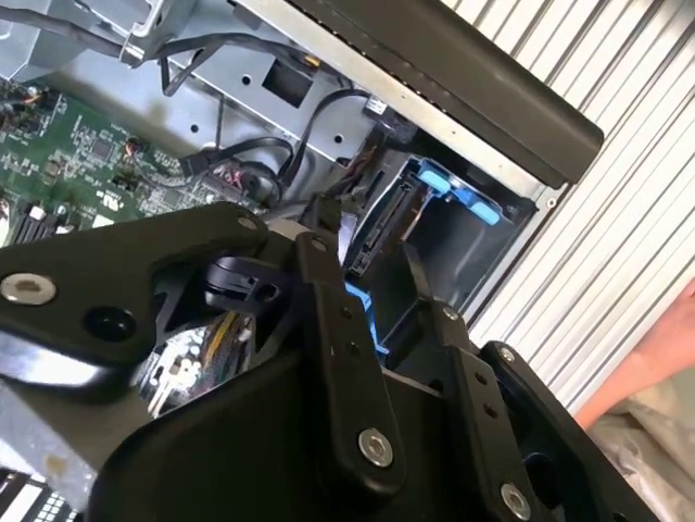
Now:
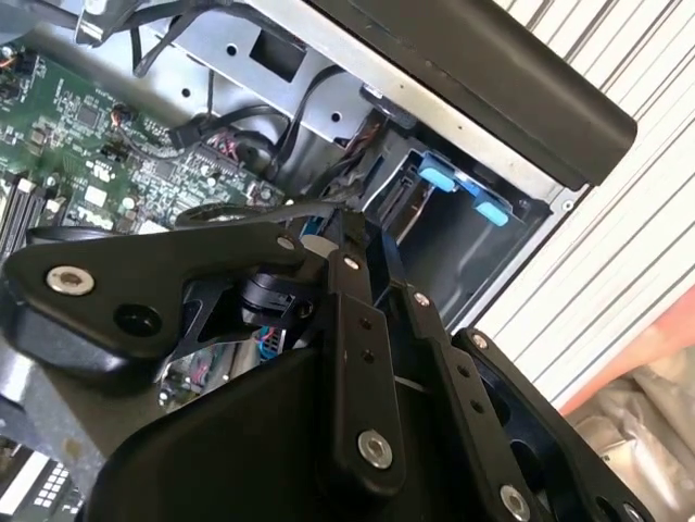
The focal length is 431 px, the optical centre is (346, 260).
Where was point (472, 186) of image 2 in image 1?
[466, 191]
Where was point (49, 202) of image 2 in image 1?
[58, 229]
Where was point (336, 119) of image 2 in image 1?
[338, 140]
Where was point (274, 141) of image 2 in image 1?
[276, 172]
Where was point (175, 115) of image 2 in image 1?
[184, 149]
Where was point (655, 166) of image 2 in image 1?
[622, 193]
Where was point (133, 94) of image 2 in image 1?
[145, 129]
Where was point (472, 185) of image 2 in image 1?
[466, 190]
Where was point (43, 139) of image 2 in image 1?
[58, 171]
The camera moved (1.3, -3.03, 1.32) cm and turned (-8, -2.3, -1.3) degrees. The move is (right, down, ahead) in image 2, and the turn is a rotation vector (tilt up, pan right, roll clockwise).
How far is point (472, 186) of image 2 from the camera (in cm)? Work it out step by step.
Same point in image 1: (466, 191)
Lens distortion: small
Corrected for the turn = (466, 191) rotated by (8, 2.3, 1.3) degrees = (492, 129)
Parallax in y = 129 − 186 = -57 px
Pixels from centre = 129 − 260 = -131 px
Depth = (focal length × move down − pixels from centre × move ahead) ÷ parallax = (431 × (-3.03) − (-131) × 1.32) ÷ (-57) = (-1305.93 − (-172.92)) ÷ (-57) = -1133.01 ÷ (-57) = 19.9 cm
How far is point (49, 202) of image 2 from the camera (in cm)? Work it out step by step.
Same point in image 1: (58, 229)
Lens distortion: small
Corrected for the turn = (58, 229) rotated by (8, 2.3, 1.3) degrees = (78, 163)
Parallax in y = 163 − 202 = -39 px
Pixels from centre = 163 − 260 = -97 px
Depth = (focal length × move down − pixels from centre × move ahead) ÷ parallax = (431 × (-3.03) − (-97) × 1.32) ÷ (-39) = (-1305.93 − (-128.04)) ÷ (-39) = -1177.89 ÷ (-39) = 30.2 cm
